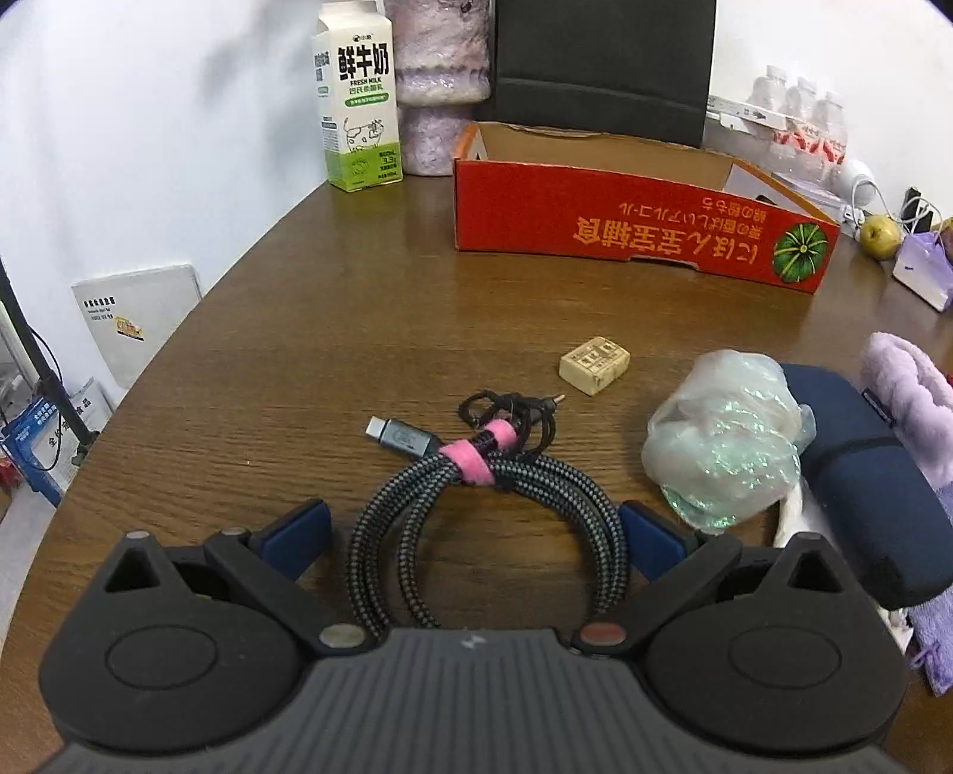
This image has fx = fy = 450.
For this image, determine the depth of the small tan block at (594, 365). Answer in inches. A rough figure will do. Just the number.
8
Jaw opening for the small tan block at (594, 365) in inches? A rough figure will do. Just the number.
1
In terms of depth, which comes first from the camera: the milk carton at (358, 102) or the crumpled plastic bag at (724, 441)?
crumpled plastic bag
